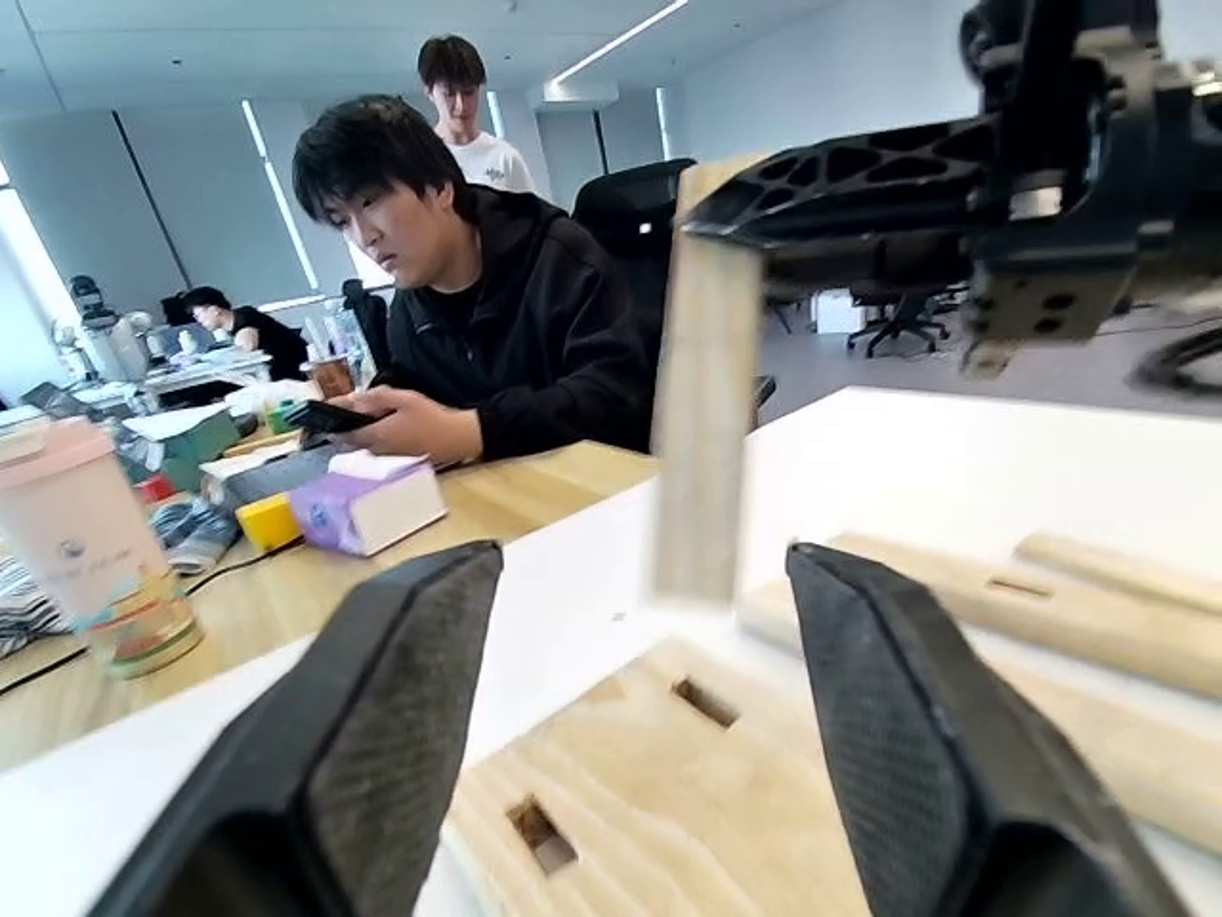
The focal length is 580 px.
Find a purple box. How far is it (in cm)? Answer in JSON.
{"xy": [373, 509], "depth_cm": 55.0}
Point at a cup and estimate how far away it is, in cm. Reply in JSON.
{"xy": [86, 547], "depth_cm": 39.4}
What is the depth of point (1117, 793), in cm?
21.8
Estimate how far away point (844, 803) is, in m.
0.077
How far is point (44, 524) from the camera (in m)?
0.378
